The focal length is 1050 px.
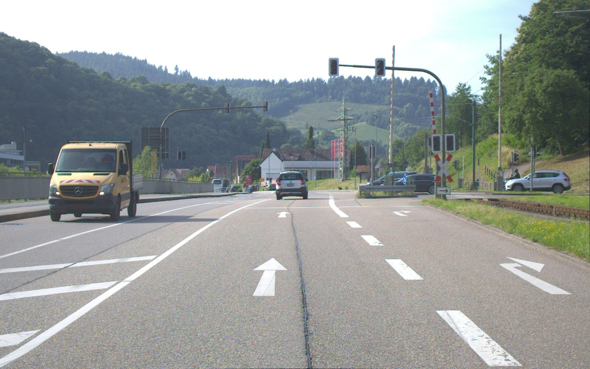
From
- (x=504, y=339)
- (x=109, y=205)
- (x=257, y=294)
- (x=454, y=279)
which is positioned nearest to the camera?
(x=504, y=339)

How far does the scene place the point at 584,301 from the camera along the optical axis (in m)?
11.5

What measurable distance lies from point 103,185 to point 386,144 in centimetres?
3289

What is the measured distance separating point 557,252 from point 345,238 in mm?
4980

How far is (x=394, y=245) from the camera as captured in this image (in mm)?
19245

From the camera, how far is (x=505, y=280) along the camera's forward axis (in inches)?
536

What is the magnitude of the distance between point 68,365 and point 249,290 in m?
4.84

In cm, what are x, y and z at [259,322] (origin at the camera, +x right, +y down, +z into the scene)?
(-32, 134, 1004)

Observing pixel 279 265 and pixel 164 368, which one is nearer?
pixel 164 368

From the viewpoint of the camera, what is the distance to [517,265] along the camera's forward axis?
1543 centimetres

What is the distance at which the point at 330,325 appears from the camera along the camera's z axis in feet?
32.4

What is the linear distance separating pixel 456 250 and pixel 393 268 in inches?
129

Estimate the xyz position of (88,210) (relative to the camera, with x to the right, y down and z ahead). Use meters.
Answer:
(-5.93, 0.86, 30.59)

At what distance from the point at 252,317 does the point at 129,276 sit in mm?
4090

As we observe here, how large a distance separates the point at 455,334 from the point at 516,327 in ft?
2.23

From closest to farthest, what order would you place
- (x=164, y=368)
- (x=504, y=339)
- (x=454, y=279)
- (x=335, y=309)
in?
(x=164, y=368) → (x=504, y=339) → (x=335, y=309) → (x=454, y=279)

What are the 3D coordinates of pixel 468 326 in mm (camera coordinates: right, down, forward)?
(1627, 1343, 9777)

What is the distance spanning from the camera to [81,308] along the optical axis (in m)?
10.9

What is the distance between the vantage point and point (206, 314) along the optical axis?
10.5m

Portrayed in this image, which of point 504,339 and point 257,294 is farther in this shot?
point 257,294

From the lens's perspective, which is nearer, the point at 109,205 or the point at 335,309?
the point at 335,309

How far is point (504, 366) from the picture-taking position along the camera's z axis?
25.8 feet

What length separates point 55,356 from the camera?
324 inches
